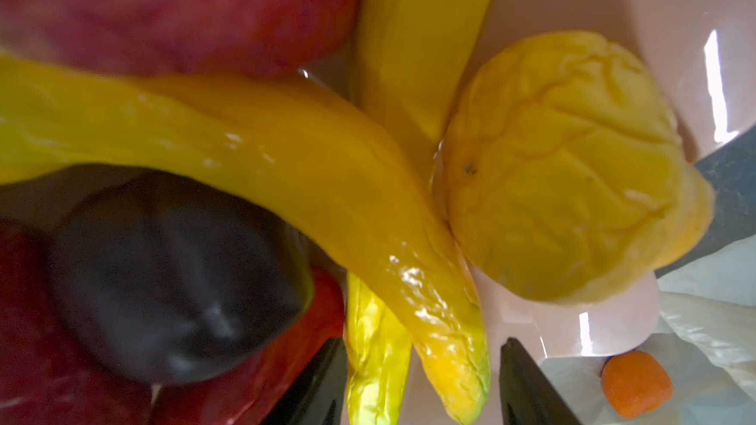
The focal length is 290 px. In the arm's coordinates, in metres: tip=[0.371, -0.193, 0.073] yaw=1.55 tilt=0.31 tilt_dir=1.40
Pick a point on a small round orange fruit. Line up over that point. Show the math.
Small round orange fruit: pixel (636, 382)
Where the gripper would land: (416, 359)
Error right in the image ~ 0.229 m
Error up in the image ~ -0.192 m
Image right, in the arm's axes = (cos(yaw), sin(yaw)) = (cos(1.55), sin(1.55)) = (0.021, 1.000)
Image up, in the arm's axes = (-sin(yaw), cos(yaw)) = (-1.000, 0.021)
Move = error right * image right + error up * image up = 0.229 * (0.021, 1.000) + (-0.192) * (-1.000, 0.021) = (0.197, 0.225) m
Goal = tip + move = (0.371, -0.193) + (0.197, 0.225) = (0.568, 0.032) m
Distance to move = sqrt(0.197**2 + 0.225**2) = 0.299 m
Lined up before moving (within 0.02 m)? 0.299 >= 0.02, so no
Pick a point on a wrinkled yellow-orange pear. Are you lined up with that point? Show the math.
Wrinkled yellow-orange pear: pixel (560, 164)
Where the gripper would land: (416, 359)
Error right in the image ~ 0.027 m
Error up in the image ~ 0.067 m
Image right, in the arm's axes = (cos(yaw), sin(yaw)) = (cos(1.55), sin(1.55)) = (0.021, 1.000)
Image up, in the arm's axes = (-sin(yaw), cos(yaw)) = (-1.000, 0.021)
Move = error right * image right + error up * image up = 0.027 * (0.021, 1.000) + 0.067 * (-1.000, 0.021) = (-0.066, 0.028) m
Goal = tip + move = (0.371, -0.193) + (-0.066, 0.028) = (0.305, -0.165) m
Distance to move = sqrt((-0.066)**2 + 0.028**2) = 0.072 m
Lined up (within 0.02 m)? 0.072 >= 0.02, so no
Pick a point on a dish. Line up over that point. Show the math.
Dish: pixel (718, 53)
Where the gripper would land: (416, 359)
Error right in the image ~ 0.081 m
Error up in the image ~ 0.083 m
Image right, in the arm's axes = (cos(yaw), sin(yaw)) = (cos(1.55), sin(1.55)) = (0.021, 1.000)
Image up, in the arm's axes = (-sin(yaw), cos(yaw)) = (-1.000, 0.021)
Move = error right * image right + error up * image up = 0.081 * (0.021, 1.000) + 0.083 * (-1.000, 0.021) = (-0.081, 0.083) m
Goal = tip + move = (0.371, -0.193) + (-0.081, 0.083) = (0.290, -0.110) m
Distance to move = sqrt((-0.081)**2 + 0.083**2) = 0.116 m
Lined up before moving (within 0.02 m)? 0.116 >= 0.02, so no
